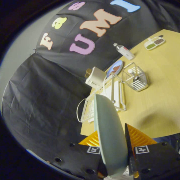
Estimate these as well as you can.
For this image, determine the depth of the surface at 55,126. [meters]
0.840
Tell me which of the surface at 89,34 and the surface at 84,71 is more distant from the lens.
surface at 84,71
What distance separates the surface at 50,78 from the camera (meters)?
1.070
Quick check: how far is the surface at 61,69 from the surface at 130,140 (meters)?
1.328
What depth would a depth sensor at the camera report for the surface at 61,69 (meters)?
1.214
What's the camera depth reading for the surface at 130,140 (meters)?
0.073
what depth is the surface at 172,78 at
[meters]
0.186
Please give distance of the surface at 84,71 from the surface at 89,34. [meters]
0.627
